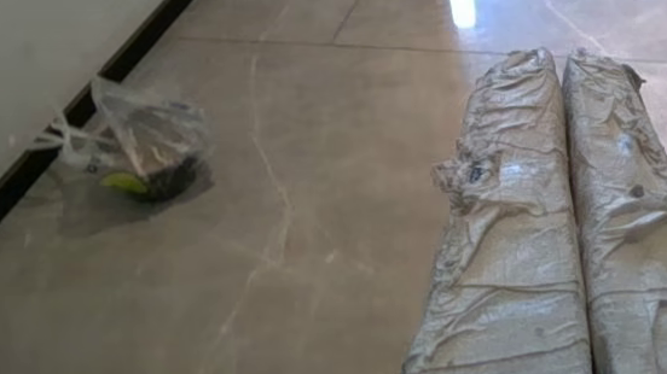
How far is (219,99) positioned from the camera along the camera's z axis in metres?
1.398

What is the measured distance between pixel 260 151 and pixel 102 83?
9.69 inches

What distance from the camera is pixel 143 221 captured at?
1228mm

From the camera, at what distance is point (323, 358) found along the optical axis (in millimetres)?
977

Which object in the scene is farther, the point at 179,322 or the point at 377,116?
the point at 377,116

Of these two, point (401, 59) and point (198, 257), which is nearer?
point (198, 257)

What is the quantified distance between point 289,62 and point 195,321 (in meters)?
0.545

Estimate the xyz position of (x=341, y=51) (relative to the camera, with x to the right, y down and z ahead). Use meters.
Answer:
(0.015, -0.244, 1.416)

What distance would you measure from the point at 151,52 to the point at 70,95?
196mm

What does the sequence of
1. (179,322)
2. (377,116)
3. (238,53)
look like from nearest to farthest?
(179,322), (377,116), (238,53)

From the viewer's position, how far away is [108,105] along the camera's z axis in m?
1.196

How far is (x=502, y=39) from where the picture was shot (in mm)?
1330

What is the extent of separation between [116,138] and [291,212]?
0.990 feet

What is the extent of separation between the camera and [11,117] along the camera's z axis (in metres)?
1.319

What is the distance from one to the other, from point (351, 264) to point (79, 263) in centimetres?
39.5

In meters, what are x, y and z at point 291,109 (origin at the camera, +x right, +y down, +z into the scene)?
(-0.066, -0.130, 1.334)

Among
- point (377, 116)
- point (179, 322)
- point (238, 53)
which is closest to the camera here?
point (179, 322)

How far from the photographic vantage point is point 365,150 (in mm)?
1216

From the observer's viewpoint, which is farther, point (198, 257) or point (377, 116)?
point (377, 116)

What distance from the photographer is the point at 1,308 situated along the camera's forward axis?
1.174 meters

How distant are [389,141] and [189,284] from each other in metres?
0.351

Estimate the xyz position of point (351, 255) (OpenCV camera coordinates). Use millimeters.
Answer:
(26, 90, 1077)

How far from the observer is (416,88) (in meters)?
1.293
